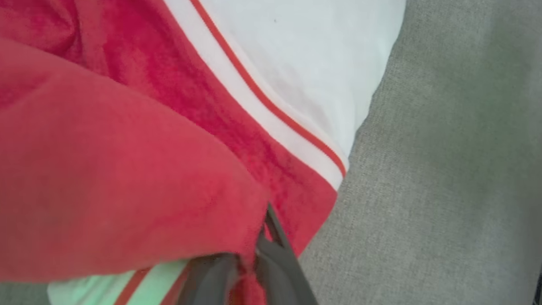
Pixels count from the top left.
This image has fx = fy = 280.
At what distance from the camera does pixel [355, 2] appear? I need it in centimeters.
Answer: 18.0 cm
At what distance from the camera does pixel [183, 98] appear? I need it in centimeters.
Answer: 14.0 cm
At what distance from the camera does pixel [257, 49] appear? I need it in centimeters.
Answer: 15.4 cm
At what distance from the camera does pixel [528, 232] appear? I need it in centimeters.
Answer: 20.9 cm
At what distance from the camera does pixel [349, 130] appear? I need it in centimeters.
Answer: 16.6 cm
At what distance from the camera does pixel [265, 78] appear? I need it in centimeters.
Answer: 15.2 cm
